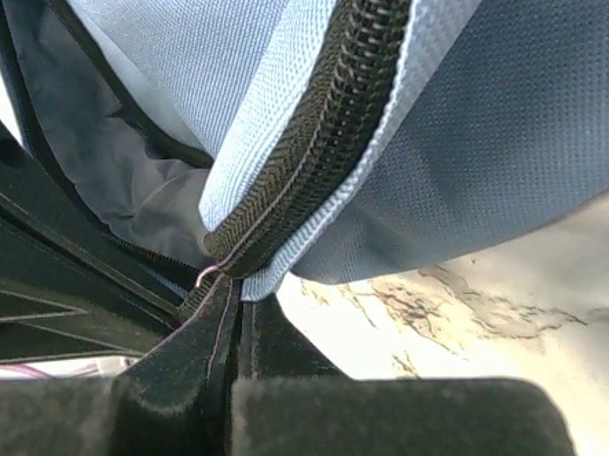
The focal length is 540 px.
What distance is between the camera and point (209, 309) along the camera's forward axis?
4.34 inches

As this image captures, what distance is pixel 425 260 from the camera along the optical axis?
0.158m

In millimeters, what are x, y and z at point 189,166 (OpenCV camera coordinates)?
(-47, -25, 217)

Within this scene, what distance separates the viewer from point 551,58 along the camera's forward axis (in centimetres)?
11.2

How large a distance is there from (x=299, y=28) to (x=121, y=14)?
0.083 m

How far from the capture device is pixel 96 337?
159mm

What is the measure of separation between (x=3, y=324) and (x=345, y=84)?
148 mm

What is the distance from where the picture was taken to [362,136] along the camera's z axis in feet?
0.312

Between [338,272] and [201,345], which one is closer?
[201,345]

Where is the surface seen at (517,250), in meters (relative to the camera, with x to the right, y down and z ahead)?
(0.055, 0.006, 0.143)

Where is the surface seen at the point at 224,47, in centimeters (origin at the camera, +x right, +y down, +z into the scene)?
(-2.2, -5.0, 14.6)

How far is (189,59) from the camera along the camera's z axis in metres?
0.154

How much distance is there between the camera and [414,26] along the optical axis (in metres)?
0.081

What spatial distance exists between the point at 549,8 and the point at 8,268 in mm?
140

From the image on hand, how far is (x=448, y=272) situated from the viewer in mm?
166

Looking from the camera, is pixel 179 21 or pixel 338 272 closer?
pixel 179 21

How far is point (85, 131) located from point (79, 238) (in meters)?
0.090

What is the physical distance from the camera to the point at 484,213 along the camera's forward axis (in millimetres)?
137

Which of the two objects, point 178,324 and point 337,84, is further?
point 178,324

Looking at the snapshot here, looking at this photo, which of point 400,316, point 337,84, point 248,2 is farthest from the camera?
point 400,316

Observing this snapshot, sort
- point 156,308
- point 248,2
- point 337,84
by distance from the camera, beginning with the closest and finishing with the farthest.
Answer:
point 337,84
point 248,2
point 156,308

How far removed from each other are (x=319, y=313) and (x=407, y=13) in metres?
0.171

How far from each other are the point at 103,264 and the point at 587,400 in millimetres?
131
